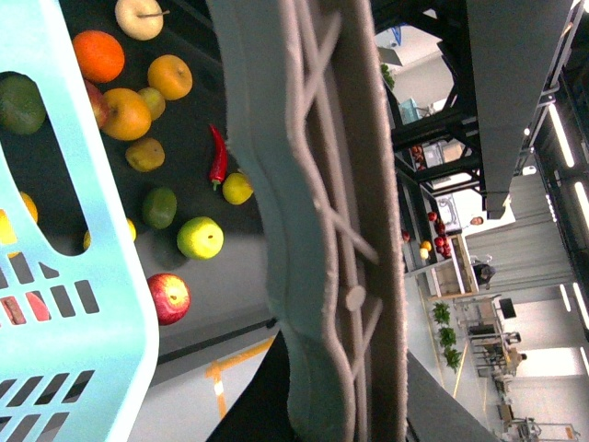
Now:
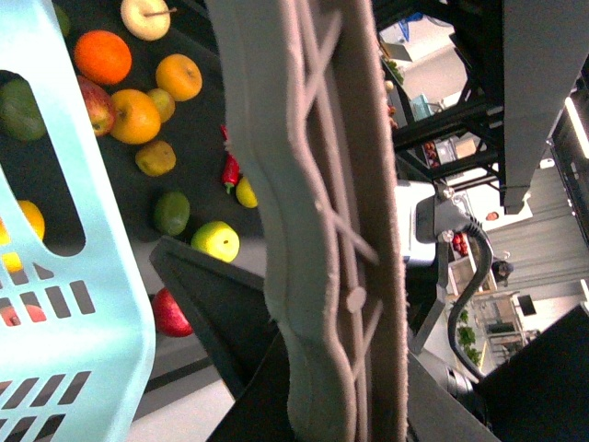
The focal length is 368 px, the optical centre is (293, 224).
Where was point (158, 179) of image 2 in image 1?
[147, 174]
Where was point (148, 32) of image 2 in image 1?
[141, 33]
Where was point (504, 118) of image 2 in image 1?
[479, 127]
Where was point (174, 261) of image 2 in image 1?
moved
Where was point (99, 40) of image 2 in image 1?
[94, 40]
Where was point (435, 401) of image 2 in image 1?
on the gripper
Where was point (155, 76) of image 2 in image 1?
[147, 76]
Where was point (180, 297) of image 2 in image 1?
moved
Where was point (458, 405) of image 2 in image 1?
on the gripper
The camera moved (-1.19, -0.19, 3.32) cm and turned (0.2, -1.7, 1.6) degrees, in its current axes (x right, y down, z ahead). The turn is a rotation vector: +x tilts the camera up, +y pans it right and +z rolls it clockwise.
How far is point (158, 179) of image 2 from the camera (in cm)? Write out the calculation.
In image 1: (147, 174)
Lens distortion: small
Without the rotation = (147, 174) rotated by (-0.2, 1.7, -1.6) degrees = (158, 180)
Disparity in y = 180 − 179 = 1 px, too small to triangulate
Depth ≈ 61.8 cm
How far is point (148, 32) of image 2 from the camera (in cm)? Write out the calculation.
In image 1: (141, 33)
Lens distortion: small
Without the rotation = (141, 33) rotated by (-0.2, 1.7, -1.6) degrees = (149, 41)
Disparity in y = 41 − 32 = 9 px, too small to triangulate
Depth ≈ 64.2 cm
